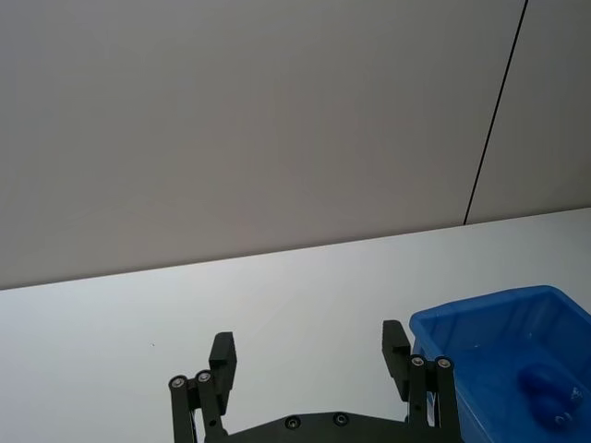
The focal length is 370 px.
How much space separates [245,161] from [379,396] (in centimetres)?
31.3

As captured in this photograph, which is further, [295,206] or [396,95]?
[295,206]

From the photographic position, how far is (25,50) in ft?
1.163

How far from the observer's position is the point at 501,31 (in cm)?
46.8

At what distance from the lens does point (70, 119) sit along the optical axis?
39.6 centimetres

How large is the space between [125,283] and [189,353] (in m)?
0.149

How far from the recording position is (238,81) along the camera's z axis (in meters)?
0.421

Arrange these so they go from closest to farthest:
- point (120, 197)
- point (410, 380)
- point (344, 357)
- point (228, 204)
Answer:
point (410, 380), point (344, 357), point (120, 197), point (228, 204)

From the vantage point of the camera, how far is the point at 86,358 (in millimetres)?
383

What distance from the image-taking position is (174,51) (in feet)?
1.272

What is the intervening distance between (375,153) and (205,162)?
9.24 inches

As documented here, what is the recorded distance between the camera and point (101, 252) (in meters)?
0.488

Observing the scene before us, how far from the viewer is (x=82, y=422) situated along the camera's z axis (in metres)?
0.329

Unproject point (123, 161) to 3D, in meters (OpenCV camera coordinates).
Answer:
(-0.209, -0.065, 0.435)

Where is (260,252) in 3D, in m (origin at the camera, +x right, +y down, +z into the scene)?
(-0.055, 0.055, 0.554)

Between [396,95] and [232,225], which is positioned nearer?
[396,95]

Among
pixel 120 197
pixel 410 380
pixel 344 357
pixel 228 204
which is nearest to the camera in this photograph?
pixel 410 380

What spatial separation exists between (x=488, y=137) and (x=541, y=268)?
20.6 centimetres

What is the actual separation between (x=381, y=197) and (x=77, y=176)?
41.3 cm

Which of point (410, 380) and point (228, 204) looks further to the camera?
point (228, 204)

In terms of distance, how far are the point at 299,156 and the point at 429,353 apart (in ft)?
0.942

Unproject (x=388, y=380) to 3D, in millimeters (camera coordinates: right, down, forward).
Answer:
(95, 171, 376)

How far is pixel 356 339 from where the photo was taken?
1.372ft
